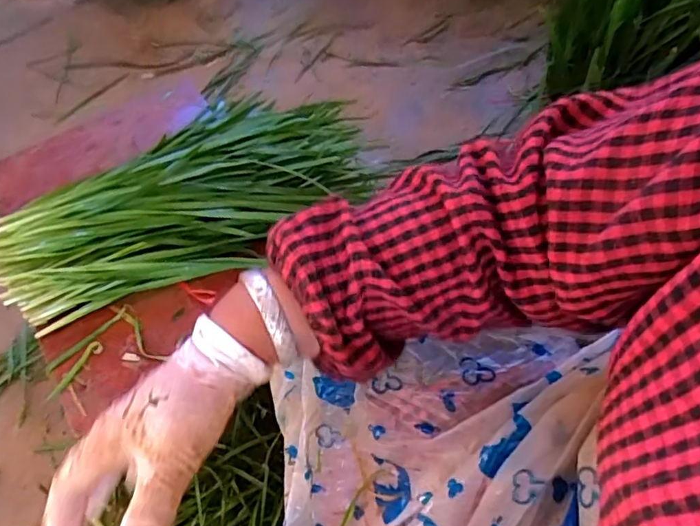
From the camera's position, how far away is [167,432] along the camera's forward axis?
0.905ft

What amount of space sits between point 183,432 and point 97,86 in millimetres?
1477

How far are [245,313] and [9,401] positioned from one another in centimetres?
83.4

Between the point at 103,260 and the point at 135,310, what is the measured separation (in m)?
0.068

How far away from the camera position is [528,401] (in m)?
0.394

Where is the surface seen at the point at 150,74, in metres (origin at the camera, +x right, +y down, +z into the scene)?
(-0.567, -0.535, 1.516)

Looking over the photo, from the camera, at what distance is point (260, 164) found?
0.665m

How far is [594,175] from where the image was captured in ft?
0.858

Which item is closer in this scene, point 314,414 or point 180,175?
point 314,414

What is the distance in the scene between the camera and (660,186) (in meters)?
0.225

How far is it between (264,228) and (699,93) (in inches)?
19.11

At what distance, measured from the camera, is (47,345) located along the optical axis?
0.587m

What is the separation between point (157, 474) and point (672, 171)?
27.6cm

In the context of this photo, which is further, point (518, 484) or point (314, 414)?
point (314, 414)

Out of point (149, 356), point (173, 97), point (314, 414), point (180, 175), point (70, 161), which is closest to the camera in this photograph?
point (314, 414)

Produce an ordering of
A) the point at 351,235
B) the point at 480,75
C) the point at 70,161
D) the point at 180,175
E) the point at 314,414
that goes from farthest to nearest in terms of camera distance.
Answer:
the point at 480,75 > the point at 70,161 > the point at 180,175 > the point at 314,414 > the point at 351,235

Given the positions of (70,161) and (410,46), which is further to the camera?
(410,46)

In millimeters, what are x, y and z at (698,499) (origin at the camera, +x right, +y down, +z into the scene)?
(124, 84, 192)

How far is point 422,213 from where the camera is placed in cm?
31.5

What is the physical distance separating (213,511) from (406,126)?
1.062 m

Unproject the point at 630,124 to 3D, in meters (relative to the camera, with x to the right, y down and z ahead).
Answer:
(0.131, -0.065, 0.254)

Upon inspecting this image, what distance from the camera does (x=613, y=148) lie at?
25.8 centimetres

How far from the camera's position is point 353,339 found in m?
0.312
